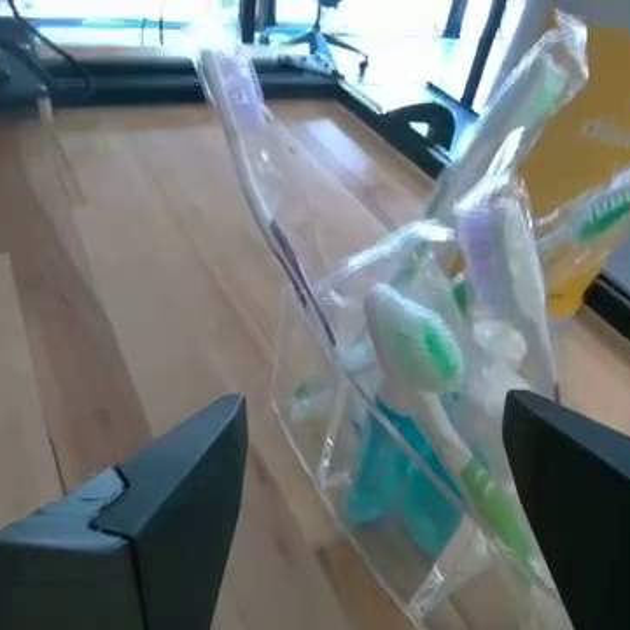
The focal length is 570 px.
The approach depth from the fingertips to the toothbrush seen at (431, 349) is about 3.0 centimeters.
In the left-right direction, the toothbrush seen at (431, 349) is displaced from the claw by 1.3 centimeters right.
